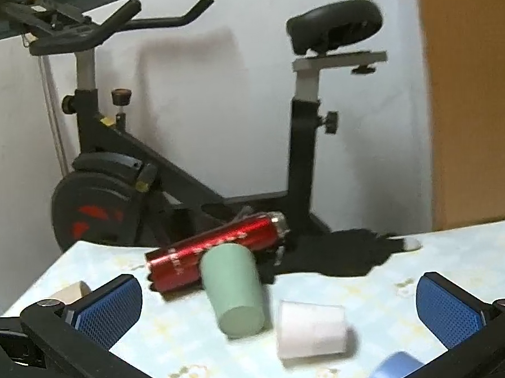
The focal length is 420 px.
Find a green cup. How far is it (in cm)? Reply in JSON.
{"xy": [228, 268], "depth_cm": 47.4}
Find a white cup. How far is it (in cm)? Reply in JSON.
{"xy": [309, 329], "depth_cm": 37.7}
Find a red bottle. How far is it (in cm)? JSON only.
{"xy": [172, 265], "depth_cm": 51.6}
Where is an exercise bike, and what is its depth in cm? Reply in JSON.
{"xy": [124, 194], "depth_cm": 103.0}
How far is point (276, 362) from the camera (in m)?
0.402
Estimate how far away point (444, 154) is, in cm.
55.6
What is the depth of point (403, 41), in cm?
105.2
